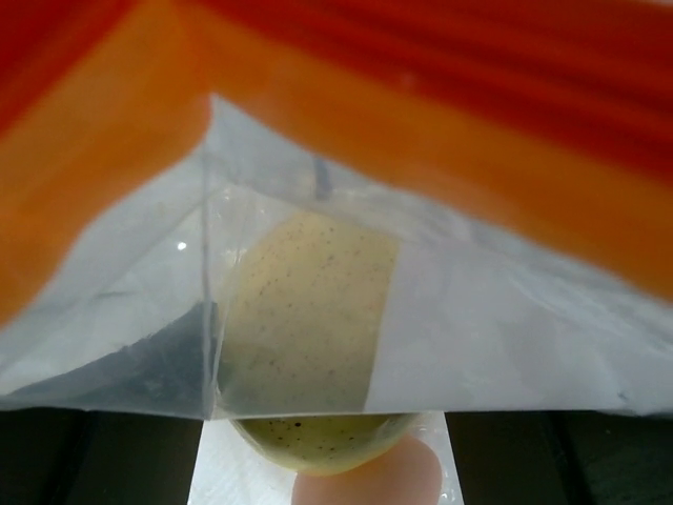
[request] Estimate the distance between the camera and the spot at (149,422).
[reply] 9.3 centimetres
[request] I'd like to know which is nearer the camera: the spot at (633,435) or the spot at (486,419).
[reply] The spot at (633,435)
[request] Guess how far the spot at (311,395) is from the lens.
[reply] 10.0 centimetres
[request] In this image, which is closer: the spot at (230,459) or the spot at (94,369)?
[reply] The spot at (94,369)
